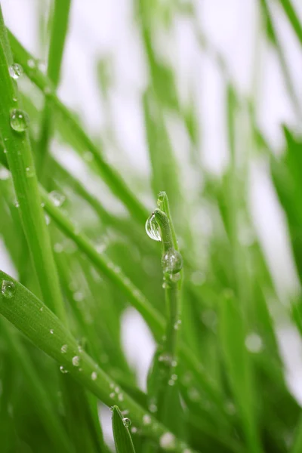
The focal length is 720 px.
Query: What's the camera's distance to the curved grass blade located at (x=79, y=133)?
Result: around 90 millimeters
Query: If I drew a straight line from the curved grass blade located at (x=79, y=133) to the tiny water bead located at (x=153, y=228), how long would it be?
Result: around 22 millimeters
